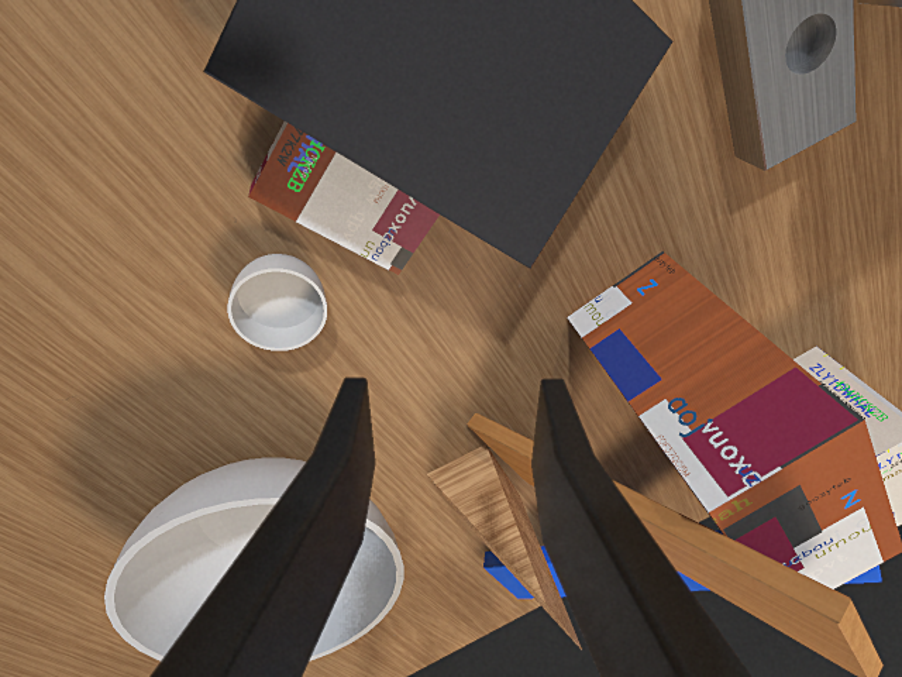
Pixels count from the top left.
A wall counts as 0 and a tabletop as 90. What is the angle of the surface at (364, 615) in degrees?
about 8 deg
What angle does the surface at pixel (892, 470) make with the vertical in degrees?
about 90 deg
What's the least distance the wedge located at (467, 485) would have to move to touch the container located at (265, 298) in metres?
about 0.102 meters
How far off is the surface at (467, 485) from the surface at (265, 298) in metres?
about 0.121 meters
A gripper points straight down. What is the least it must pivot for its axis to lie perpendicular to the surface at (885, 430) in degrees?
about 90 deg
